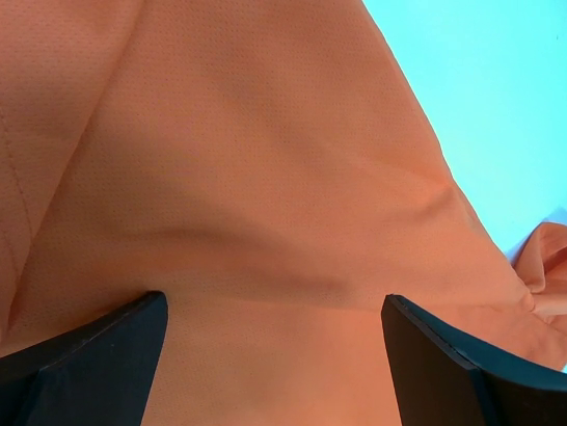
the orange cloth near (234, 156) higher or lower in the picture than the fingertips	higher
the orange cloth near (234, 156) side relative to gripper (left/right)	left
